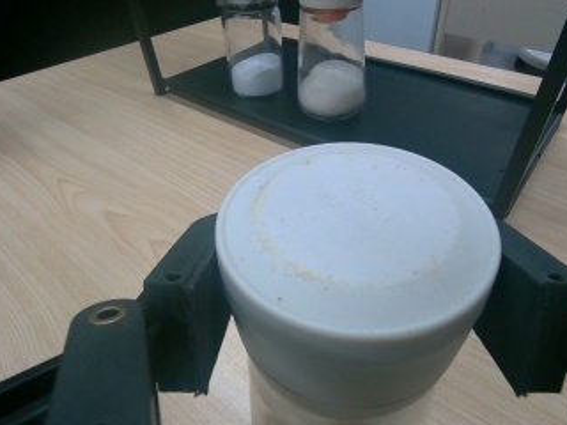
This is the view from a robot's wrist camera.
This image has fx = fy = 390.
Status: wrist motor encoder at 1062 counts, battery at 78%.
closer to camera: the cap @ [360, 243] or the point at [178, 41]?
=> The cap @ [360, 243], it seems.
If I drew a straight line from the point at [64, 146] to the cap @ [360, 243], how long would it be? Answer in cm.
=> Looks like 48.5 cm.
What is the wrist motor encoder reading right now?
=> 1062 counts
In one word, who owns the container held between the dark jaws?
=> Unknown
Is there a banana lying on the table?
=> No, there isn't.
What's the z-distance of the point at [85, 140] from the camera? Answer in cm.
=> It's roughly 47.6 cm from the lens.
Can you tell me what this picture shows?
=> A dark gripper holds a container with a white lid over a light wood table, with two glass jars of white, grainy contents on a dark rack behind it.
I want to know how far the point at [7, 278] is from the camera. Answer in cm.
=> I'd say 31.3 cm.
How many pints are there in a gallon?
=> 8 pints
